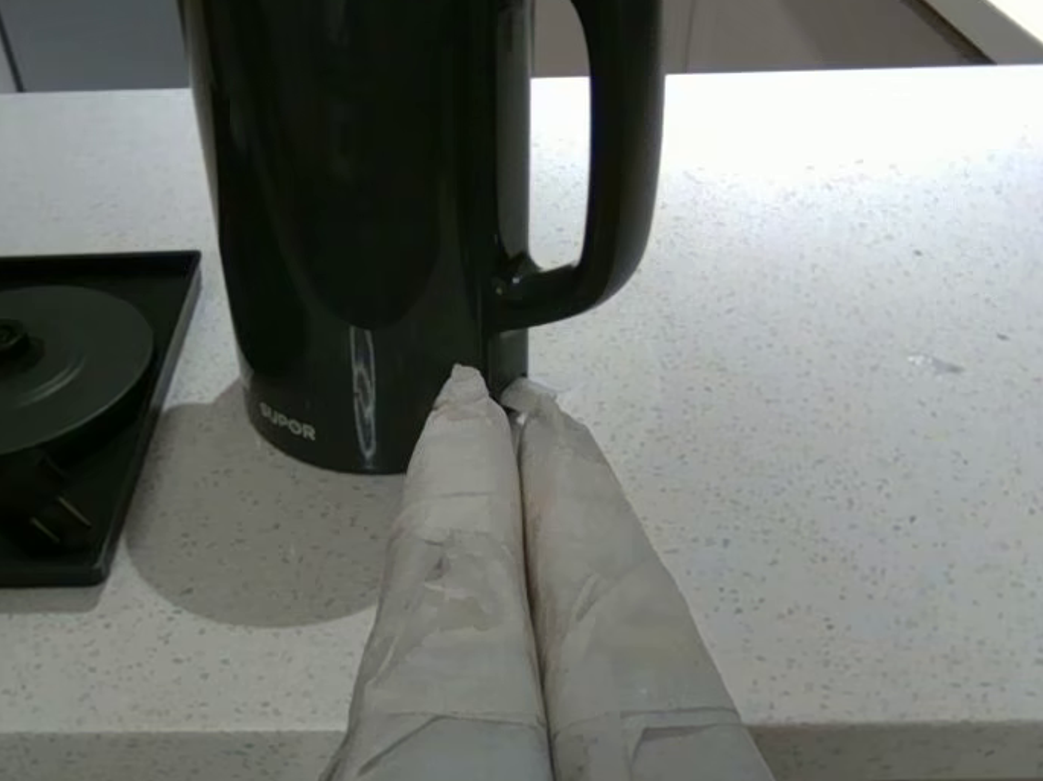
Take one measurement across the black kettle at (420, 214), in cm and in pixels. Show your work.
Actual span: about 16.3 cm
Edges: (215, 214), (650, 214)
Apparent span = 650 - 215 = 435 px
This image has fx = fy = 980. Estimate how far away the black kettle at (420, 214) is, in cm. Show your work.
Distance from the camera = focal length * actual span / apparent span = 980 * 16.3 / 435 = 36.7 cm
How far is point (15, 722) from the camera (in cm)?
34.8
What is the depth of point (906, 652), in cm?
35.8
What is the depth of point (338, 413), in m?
0.41
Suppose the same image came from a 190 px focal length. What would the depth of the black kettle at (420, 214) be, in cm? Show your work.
Distance from the camera = focal length * actual span / apparent span = 190 * 16.3 / 435 = 7.1 cm
